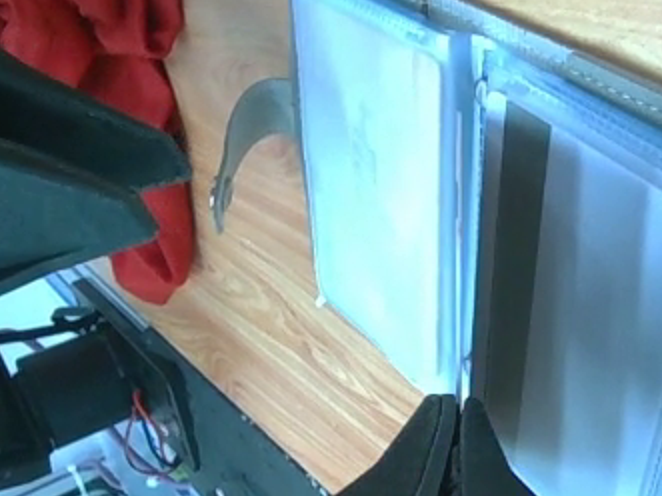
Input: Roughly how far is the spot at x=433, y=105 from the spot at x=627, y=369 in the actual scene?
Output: 6.6cm
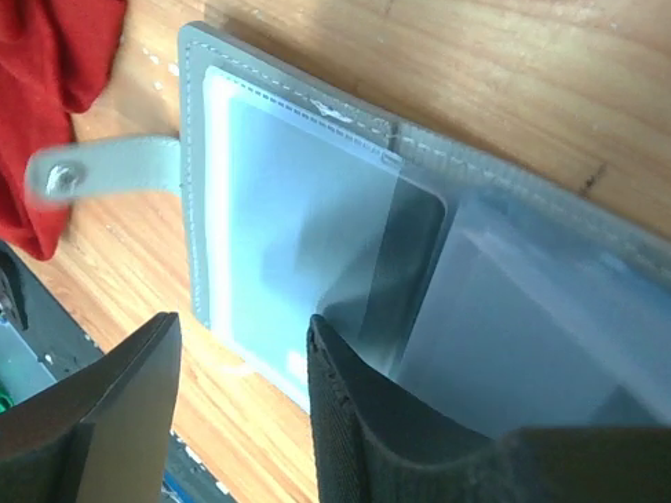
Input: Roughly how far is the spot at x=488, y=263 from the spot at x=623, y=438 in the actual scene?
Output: 6.6cm
